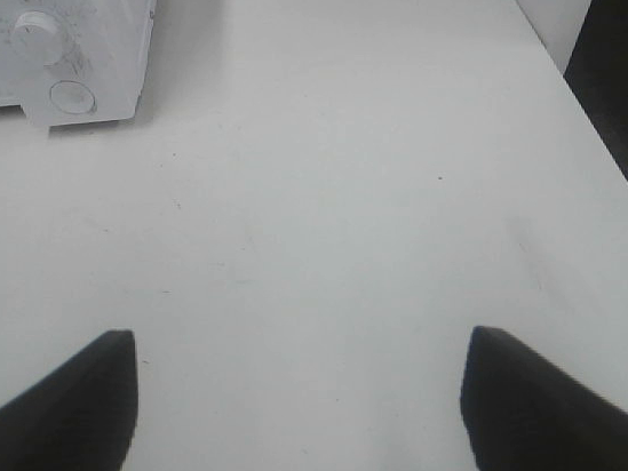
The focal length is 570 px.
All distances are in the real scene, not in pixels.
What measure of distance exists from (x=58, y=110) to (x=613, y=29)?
185.7 centimetres

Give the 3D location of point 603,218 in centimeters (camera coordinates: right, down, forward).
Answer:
(21.7, -1.3, 43.9)

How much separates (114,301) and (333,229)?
0.556 ft

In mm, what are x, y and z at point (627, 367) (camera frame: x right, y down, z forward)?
(194, 82, 365)

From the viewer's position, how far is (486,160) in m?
0.48

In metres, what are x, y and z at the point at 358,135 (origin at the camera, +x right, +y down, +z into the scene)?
(0.040, -0.089, 0.506)

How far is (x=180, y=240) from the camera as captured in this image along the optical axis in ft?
1.45

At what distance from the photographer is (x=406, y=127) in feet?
1.68

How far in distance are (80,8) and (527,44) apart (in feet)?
1.38

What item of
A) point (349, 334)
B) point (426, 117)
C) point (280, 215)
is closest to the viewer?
point (349, 334)

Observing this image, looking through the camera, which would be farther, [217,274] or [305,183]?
[305,183]

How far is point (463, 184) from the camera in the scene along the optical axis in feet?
1.52

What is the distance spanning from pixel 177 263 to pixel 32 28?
0.20 m

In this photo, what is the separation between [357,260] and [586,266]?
16.0 centimetres

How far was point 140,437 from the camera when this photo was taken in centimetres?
34.8

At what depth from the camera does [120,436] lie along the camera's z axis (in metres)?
0.11

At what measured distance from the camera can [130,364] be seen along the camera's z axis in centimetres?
11.6

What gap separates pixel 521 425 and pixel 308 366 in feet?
0.92

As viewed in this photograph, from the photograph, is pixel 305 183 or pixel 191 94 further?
pixel 191 94

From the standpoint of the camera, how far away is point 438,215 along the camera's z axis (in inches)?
17.54

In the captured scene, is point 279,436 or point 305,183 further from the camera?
point 305,183

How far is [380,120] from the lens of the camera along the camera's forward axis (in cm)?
51.7

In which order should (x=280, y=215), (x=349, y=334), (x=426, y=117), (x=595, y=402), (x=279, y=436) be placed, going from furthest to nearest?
1. (x=426, y=117)
2. (x=280, y=215)
3. (x=349, y=334)
4. (x=279, y=436)
5. (x=595, y=402)
